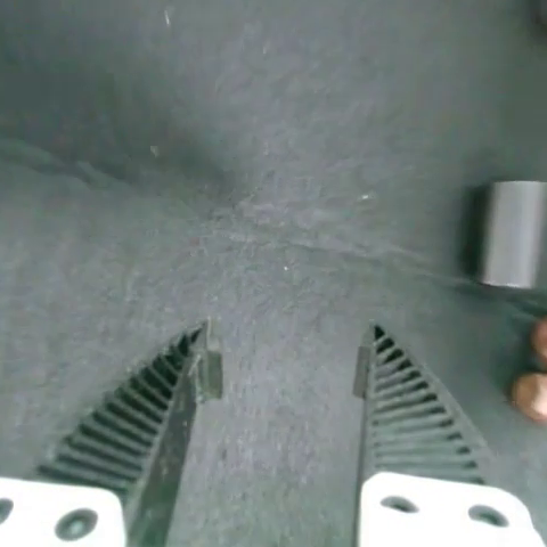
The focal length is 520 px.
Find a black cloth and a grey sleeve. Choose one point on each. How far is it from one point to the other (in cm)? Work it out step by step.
Black cloth: pixel (67, 171), depth ≈ 16.4 cm
Grey sleeve: pixel (513, 234), depth ≈ 16.0 cm
Gap in the image plane ≈ 14.0 cm
Depth gap = 16.4 - 16.0 = 0.4 cm
Total distance = √(gap in the image plane² + depth gap²) = √(14.0² + 0.4²) = 14.0 cm
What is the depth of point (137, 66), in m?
0.162
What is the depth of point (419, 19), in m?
0.166
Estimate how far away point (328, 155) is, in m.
0.167
